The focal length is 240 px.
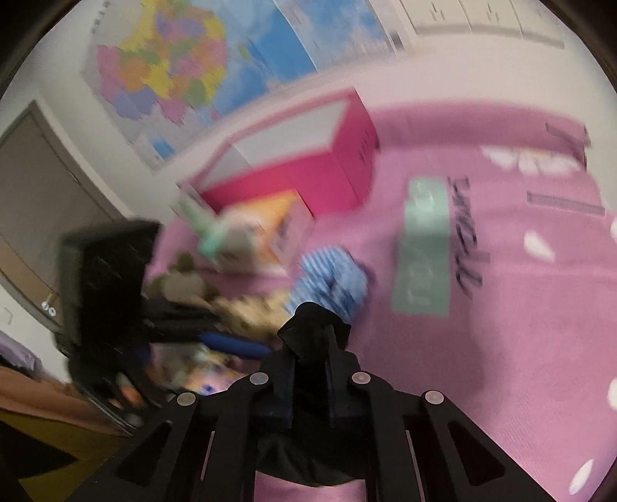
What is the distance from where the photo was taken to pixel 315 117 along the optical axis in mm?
328

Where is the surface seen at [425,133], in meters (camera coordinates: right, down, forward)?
(0.174, -0.208, 0.284)

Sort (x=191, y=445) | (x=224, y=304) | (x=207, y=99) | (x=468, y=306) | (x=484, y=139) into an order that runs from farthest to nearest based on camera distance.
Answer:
(x=207, y=99) → (x=484, y=139) → (x=224, y=304) → (x=468, y=306) → (x=191, y=445)

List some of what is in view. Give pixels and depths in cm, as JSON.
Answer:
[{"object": "scrunchie", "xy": [314, 328], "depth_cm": 10.5}]

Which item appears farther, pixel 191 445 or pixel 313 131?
pixel 313 131

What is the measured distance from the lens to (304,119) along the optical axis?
13.21 inches

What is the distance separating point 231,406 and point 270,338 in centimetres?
13.8

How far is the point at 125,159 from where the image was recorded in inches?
28.07

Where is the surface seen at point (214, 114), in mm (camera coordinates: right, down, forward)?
(-221, -362, 426)

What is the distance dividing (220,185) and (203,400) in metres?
0.28

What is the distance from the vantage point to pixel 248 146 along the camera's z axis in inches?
16.41

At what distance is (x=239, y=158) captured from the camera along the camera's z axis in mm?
445

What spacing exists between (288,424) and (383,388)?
3.3 centimetres

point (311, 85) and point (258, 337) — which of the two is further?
point (311, 85)

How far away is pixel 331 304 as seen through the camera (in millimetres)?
165

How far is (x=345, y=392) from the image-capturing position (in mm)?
73

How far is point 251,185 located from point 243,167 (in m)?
0.23

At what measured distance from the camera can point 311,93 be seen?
331 mm
